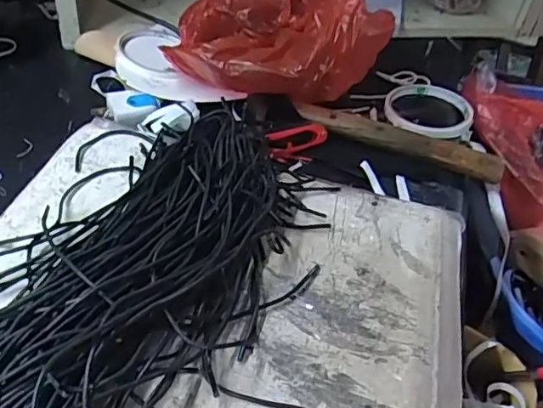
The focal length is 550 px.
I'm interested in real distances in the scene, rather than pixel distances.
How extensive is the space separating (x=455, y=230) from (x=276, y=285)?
0.509ft

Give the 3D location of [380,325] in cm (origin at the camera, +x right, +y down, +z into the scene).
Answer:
(6.7, 7.5, 34.2)

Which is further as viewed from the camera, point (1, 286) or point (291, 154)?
point (291, 154)

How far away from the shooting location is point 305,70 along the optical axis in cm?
46.9

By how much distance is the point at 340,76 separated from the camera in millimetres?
496

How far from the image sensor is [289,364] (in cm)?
31.7

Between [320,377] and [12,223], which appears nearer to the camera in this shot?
[320,377]

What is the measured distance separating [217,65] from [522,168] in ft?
1.327

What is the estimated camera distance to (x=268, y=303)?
34.0cm

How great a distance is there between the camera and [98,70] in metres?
0.566

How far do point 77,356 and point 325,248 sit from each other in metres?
0.182

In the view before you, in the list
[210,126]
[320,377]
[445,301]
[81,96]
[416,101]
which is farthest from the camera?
[416,101]

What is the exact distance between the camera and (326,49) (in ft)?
1.543

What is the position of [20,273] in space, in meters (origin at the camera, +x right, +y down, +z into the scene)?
(-0.153, 0.042, 0.329)

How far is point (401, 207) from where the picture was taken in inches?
16.64

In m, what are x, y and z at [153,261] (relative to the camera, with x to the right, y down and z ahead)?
(-0.067, 0.033, 0.310)

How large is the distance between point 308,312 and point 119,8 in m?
0.446

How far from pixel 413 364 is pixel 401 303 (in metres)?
0.043

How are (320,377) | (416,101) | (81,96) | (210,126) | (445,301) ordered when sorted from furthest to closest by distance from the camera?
(416,101)
(81,96)
(210,126)
(445,301)
(320,377)

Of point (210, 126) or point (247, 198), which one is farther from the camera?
point (210, 126)

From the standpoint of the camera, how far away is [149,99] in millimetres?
509

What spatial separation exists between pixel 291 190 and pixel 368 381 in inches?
6.01

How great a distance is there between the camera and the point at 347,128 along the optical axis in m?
0.507
